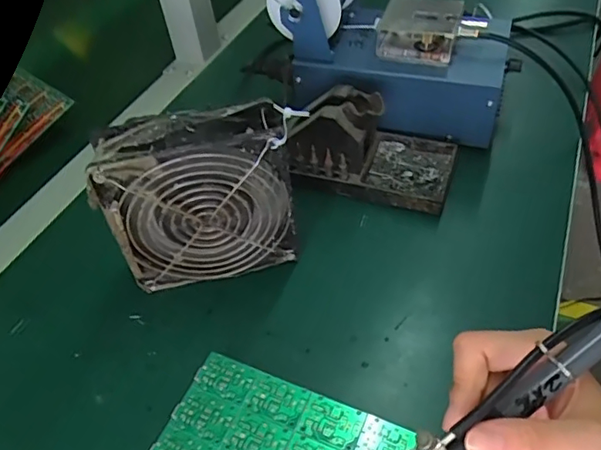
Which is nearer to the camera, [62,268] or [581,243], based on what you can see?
[62,268]

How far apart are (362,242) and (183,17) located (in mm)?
344

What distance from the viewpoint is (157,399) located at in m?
0.337

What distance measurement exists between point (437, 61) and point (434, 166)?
9.2 cm

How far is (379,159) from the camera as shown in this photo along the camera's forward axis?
1.553 feet

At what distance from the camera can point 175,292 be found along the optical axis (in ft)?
1.295

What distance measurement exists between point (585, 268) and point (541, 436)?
1173mm

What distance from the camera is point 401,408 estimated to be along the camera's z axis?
0.320m

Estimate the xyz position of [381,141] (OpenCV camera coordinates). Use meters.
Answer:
(0.073, -0.076, 0.484)

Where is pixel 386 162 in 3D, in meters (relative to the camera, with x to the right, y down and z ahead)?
(0.075, -0.055, 0.471)

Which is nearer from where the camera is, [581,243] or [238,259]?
[238,259]

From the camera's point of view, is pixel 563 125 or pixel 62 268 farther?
pixel 563 125

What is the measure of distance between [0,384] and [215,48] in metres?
0.433

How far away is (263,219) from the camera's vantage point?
366 mm

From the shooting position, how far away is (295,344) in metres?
0.361

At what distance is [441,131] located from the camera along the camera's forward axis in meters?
0.471

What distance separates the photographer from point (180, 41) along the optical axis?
2.003 feet

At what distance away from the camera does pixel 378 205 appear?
0.442m

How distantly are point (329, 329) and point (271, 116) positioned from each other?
149 millimetres

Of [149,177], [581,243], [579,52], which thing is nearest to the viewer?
[149,177]

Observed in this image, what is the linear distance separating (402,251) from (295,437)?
169 mm

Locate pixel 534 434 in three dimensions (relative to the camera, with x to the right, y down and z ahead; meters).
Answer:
(0.101, 0.091, 0.232)

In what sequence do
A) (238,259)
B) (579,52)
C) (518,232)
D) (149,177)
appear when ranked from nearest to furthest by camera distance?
1. (149,177)
2. (238,259)
3. (518,232)
4. (579,52)
